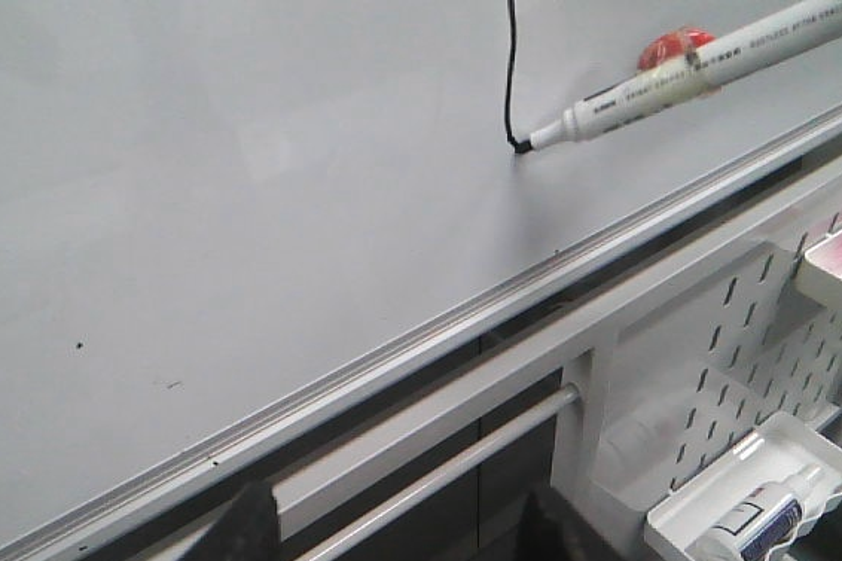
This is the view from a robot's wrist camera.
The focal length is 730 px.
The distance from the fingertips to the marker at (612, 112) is 194 mm.
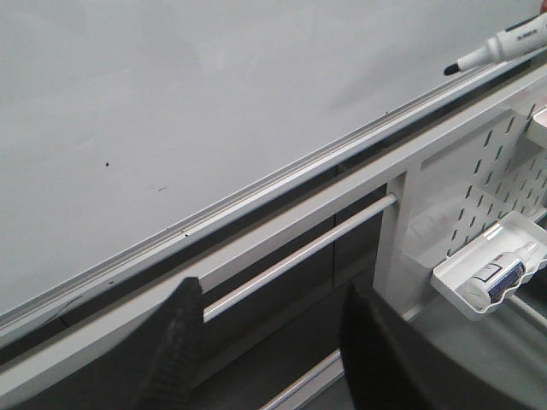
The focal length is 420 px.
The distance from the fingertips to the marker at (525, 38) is 165 mm.
